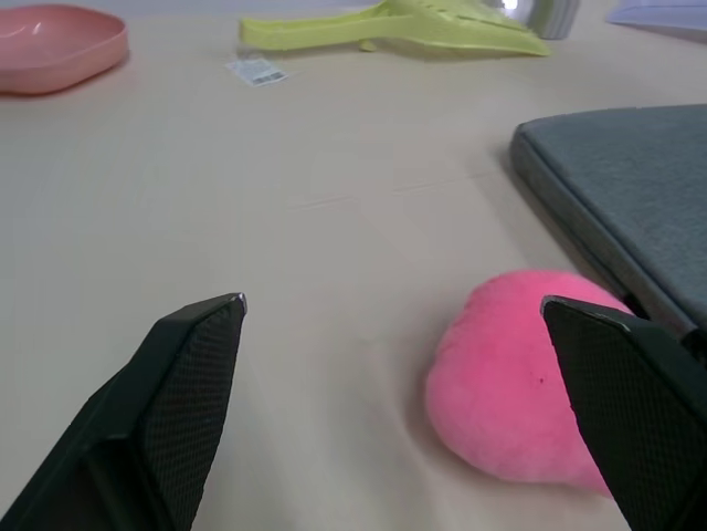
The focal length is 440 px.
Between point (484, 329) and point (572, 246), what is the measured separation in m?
0.121

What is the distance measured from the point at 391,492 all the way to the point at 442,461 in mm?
23

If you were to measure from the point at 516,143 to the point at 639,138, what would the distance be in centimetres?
8.7

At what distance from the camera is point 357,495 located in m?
0.160

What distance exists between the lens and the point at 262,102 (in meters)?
0.407

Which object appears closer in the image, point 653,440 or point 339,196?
point 653,440

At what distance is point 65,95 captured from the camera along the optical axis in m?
0.424

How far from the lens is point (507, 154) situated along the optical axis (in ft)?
1.121

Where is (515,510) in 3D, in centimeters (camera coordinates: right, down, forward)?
(5.7, 8.6, 15.1)

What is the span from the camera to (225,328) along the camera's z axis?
8.9cm

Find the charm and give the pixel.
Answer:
(519, 386)

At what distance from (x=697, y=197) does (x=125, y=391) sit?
31.3 centimetres

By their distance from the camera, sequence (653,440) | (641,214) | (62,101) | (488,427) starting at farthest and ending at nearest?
(62,101) → (641,214) → (488,427) → (653,440)

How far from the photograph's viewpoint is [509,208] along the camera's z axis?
0.949 ft

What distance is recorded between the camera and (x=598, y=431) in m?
0.080

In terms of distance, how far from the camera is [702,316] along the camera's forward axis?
0.627 feet

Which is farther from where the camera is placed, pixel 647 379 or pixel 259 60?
pixel 259 60

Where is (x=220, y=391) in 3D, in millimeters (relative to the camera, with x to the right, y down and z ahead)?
(-26, 25, 85)
